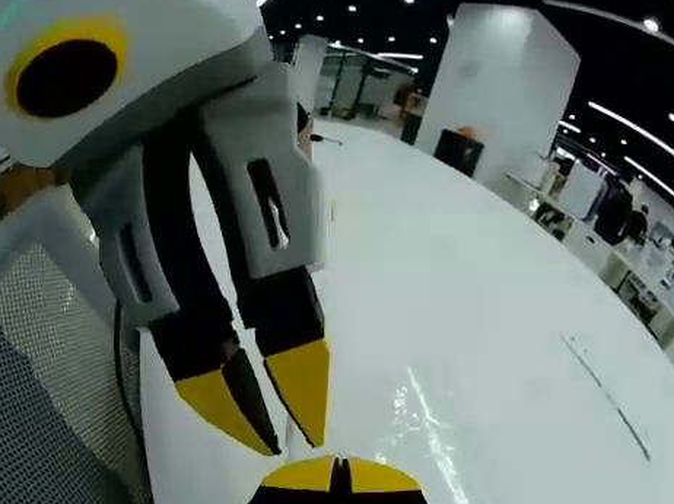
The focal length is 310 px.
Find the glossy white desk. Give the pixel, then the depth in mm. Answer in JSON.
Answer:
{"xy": [498, 328], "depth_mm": 385}

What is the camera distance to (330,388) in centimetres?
24.8

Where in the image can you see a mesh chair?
(2,415)

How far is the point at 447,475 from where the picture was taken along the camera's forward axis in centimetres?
19.1

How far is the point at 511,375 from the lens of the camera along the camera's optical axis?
311 millimetres

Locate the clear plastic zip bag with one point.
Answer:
(432, 437)

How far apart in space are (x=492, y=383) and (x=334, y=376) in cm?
18.5

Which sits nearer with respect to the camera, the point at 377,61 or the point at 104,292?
the point at 104,292

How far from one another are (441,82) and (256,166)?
2.817m

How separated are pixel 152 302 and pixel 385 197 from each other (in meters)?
0.655

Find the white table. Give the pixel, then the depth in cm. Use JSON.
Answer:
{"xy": [483, 357], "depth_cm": 32.7}

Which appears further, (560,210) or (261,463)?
(560,210)

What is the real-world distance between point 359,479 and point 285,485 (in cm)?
2.4

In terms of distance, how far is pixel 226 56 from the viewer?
6.3 centimetres

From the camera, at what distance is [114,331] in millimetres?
225

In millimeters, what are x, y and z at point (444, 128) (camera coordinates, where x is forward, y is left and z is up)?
(2410, -906, 1096)

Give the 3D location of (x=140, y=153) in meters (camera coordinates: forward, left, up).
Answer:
(0.082, 0.063, 0.035)

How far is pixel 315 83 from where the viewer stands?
520.7cm

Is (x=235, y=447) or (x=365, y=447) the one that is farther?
(x=365, y=447)

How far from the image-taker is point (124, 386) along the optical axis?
0.197 m

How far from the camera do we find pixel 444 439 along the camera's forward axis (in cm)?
22.3
